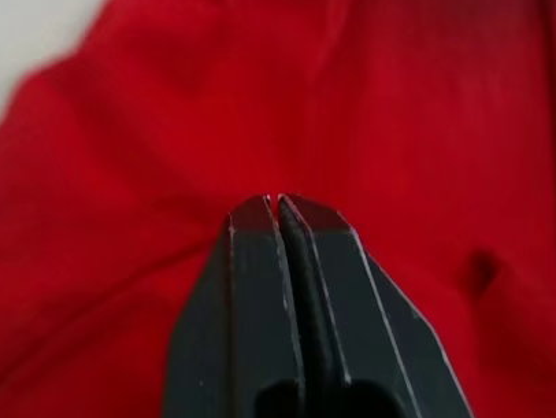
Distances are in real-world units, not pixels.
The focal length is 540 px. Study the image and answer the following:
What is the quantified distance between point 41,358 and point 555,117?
222 millimetres

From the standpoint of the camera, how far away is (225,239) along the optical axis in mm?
75

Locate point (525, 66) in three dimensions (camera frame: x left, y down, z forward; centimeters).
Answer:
(-10.9, -6.3, 24.6)

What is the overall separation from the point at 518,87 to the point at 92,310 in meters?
0.204

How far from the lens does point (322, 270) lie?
0.225ft

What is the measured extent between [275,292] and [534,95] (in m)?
0.213

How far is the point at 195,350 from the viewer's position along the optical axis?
6.2cm

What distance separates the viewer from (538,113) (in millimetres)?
233

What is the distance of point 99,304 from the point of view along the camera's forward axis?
104 mm

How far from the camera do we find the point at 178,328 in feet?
0.212

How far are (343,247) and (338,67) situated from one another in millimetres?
122

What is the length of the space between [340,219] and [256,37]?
0.349 ft

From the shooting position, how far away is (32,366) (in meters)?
0.095

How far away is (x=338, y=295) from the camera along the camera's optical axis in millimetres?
66

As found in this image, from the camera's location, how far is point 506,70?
23.8 cm

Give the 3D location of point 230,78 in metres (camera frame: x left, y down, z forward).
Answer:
(0.014, -0.038, 0.156)

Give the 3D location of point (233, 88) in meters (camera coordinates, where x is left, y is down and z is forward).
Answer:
(0.013, -0.035, 0.155)

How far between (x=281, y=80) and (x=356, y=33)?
4.9 centimetres
